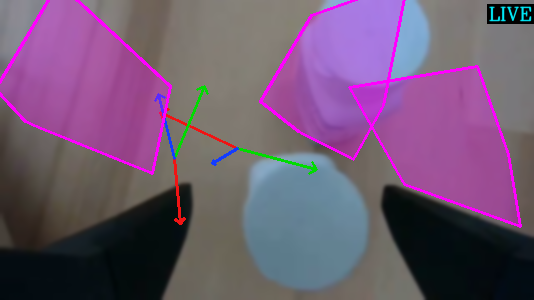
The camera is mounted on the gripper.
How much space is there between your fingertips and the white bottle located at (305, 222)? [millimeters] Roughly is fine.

27

